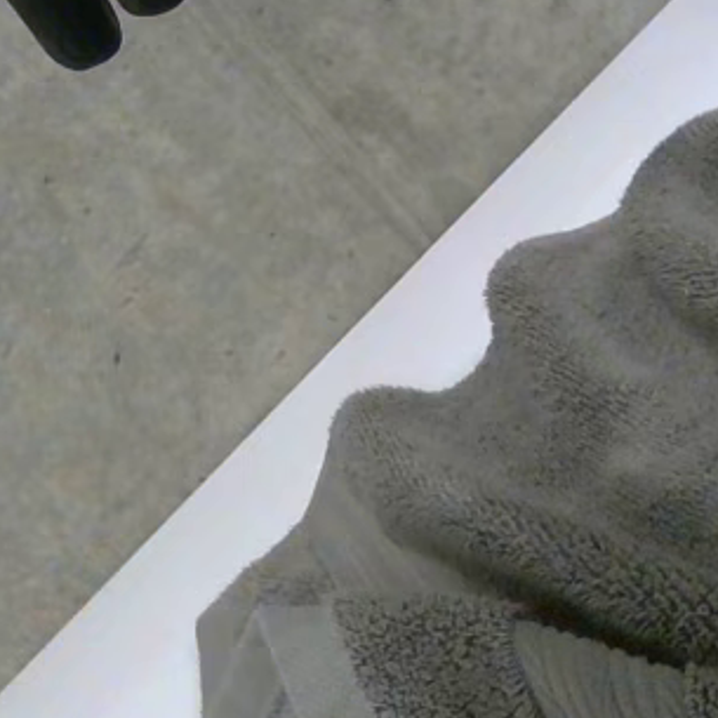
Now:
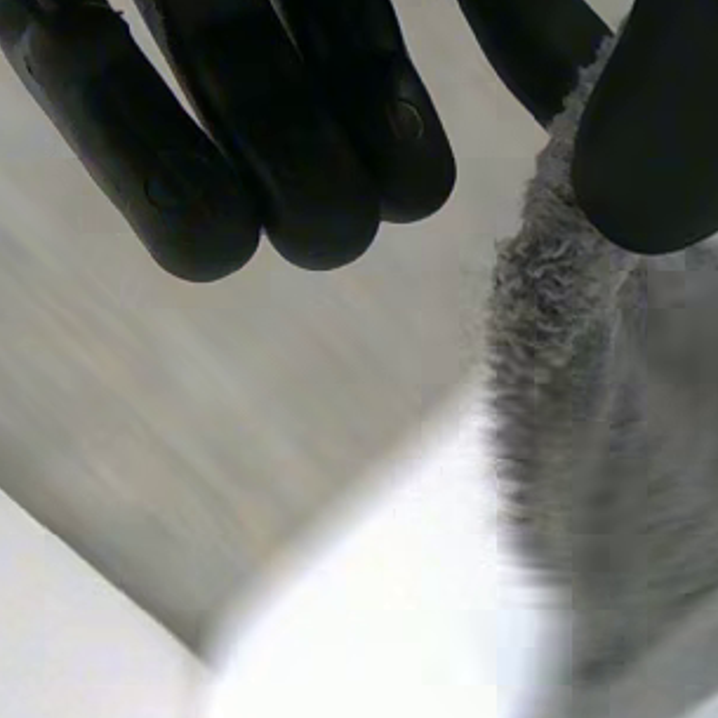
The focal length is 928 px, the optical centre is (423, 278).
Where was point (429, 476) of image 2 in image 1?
[60, 667]
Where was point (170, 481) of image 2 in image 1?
out of view
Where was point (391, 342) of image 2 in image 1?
[26, 522]
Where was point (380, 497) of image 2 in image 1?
[12, 696]
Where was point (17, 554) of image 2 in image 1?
out of view
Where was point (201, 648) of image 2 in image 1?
out of view
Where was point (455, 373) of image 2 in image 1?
[100, 548]
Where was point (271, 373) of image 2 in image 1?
out of view
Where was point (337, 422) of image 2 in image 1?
out of view
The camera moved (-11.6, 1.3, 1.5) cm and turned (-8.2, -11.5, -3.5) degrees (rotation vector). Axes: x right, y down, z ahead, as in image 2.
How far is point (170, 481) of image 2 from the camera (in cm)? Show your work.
Same point in image 1: out of view, so can't triangulate
Estimated depth ≈ 63.0 cm
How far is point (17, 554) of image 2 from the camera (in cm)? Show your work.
Same point in image 1: out of view, so can't triangulate
Estimated depth ≈ 58.3 cm
